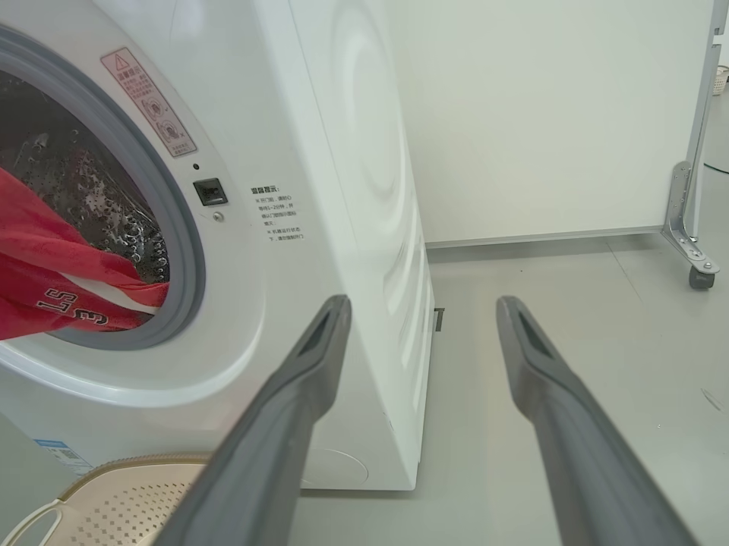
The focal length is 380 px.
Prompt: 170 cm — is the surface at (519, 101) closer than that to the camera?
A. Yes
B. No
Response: A.

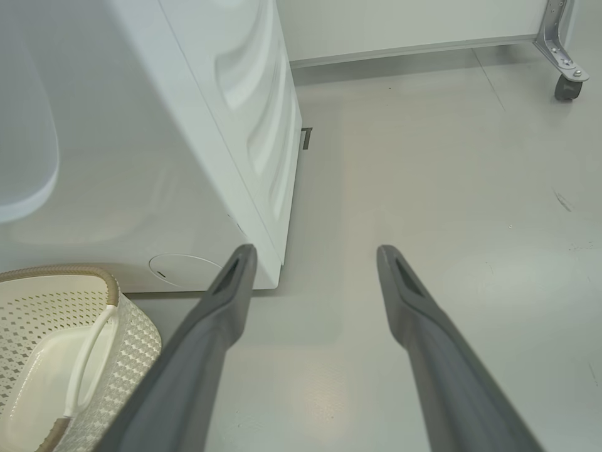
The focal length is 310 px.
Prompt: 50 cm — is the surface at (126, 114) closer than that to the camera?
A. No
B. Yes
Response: B.

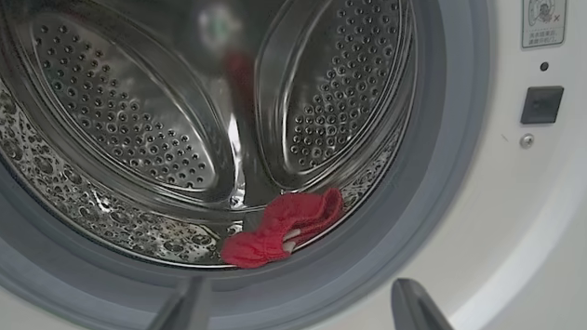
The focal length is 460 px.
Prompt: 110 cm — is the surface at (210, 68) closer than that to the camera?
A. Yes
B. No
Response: A.

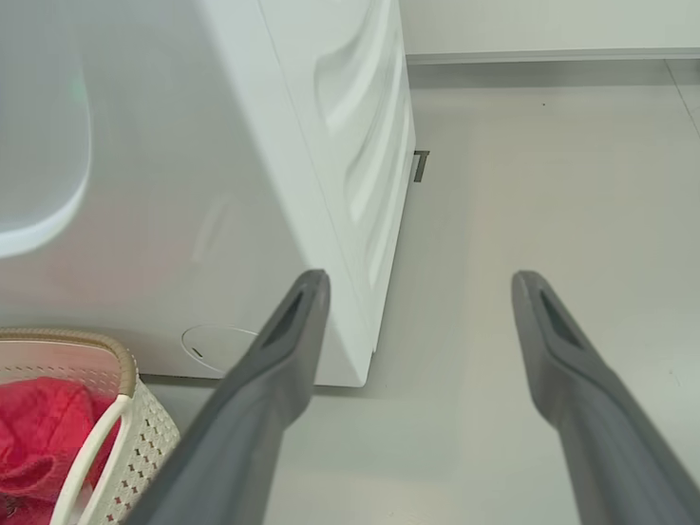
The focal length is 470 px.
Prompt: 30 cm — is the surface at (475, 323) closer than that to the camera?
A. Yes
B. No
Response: B.

